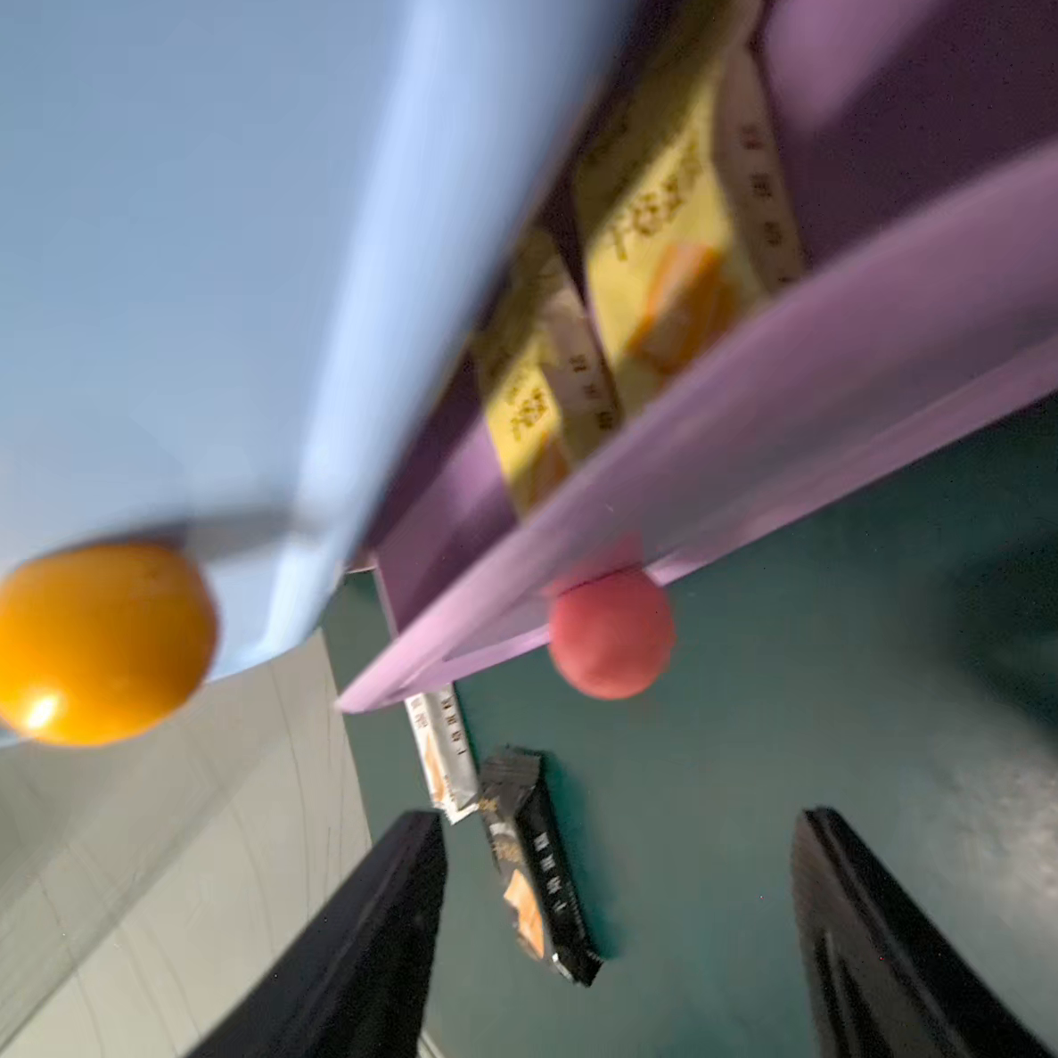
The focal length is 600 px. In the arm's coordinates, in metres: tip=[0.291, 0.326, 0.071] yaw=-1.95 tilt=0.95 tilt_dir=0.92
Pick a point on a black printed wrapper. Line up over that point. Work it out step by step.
Black printed wrapper: at (540, 896)
Spot straight below the gripper: (830, 719)
Offset right in the picture ≈ -0.101 m
Offset up in the picture ≈ -0.117 m
Picture right, in the arm's axes = (cos(yaw), sin(yaw)) = (cos(-1.95), sin(-1.95)) = (-0.370, -0.929)
Picture up, in the arm's axes = (-sin(yaw), cos(yaw)) = (0.929, -0.370)
Move = offset right · picture right + offset up · picture up = -0.101 · (-0.370, -0.929) + (-0.117) · (0.929, -0.370) = (-0.071, 0.137) m
Target = tip + move = (0.291, 0.326) + (-0.071, 0.137) = (0.220, 0.463) m
Distance to move = √((-0.071)² + 0.137²) = 0.154 m
Lined up already (within 0.02 m)? 0.154 ≥ 0.02, so no
